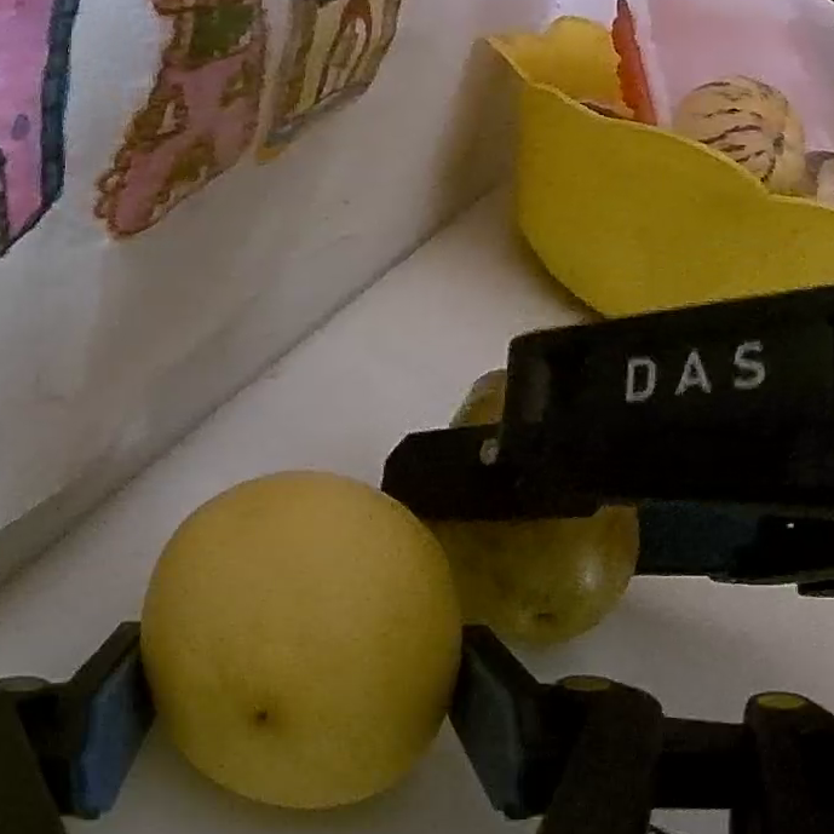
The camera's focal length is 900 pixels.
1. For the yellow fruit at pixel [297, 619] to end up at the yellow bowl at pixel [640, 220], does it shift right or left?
right
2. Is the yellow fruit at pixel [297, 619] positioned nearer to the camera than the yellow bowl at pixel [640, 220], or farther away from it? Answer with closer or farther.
closer
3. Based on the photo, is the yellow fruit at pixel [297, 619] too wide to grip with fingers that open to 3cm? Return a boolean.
true
